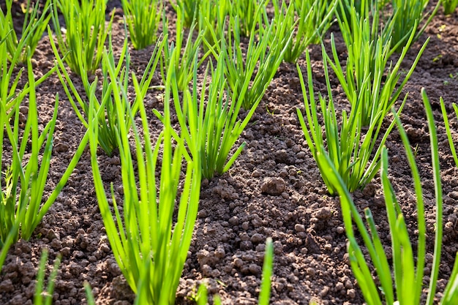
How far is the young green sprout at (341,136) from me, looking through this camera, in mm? Relative to the camera, the young green sprout at (341,136) sits at a depth of 1163 millimetres.
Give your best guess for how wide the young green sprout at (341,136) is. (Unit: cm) The estimated width of the young green sprout at (341,136) is 16.0 centimetres.
